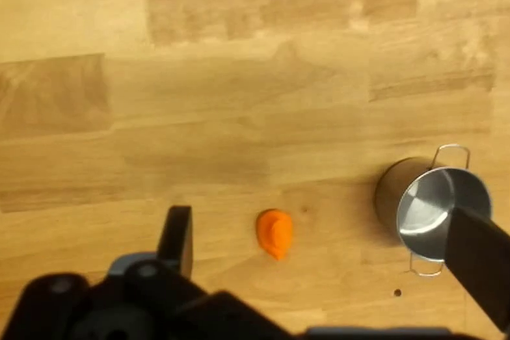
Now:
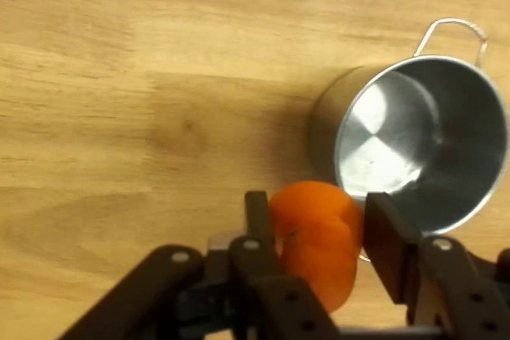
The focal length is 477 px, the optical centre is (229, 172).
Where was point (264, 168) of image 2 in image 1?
[350, 226]
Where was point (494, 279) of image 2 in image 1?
on the gripper
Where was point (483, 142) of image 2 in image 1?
[478, 200]
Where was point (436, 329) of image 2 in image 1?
on the gripper
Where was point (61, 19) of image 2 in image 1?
[228, 166]
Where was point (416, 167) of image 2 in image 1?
[442, 211]
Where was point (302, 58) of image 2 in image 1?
[365, 161]
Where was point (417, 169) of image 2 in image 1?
[443, 212]
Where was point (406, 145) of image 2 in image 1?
[434, 200]
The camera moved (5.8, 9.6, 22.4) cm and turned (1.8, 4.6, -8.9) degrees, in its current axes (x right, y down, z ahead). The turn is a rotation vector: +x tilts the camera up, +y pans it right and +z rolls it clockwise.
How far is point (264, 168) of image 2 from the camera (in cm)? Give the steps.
In image 1: (350, 226)
Lens distortion: small
Without the rotation = (350, 226) rotated by (-1.8, -4.6, 8.9) degrees = (300, 255)
Disparity in y = 255 - 168 = 87 px
Pixels from centre = 255 - 172 = 83 px
Depth = (focal length * move down - pixels from centre * move ahead) / disparity = (477 * 9.6 - 83 * 22.4) / 87 = (4579.2 - 1859.2) / 87 = 2720 / 87 = 31.3 cm
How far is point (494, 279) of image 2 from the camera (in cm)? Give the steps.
In image 1: it moves with the camera, so can't triangulate
Depth ≈ 12.0 cm
